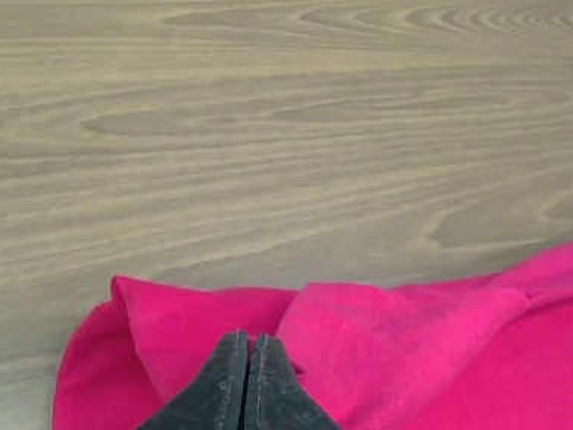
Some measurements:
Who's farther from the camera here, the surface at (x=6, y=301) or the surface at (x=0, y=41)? surface at (x=0, y=41)
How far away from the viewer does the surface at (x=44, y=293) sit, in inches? 10.8
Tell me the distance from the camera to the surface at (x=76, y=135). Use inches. 12.5
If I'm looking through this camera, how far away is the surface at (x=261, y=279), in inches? 12.7
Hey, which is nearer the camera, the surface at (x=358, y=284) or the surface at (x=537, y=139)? surface at (x=358, y=284)
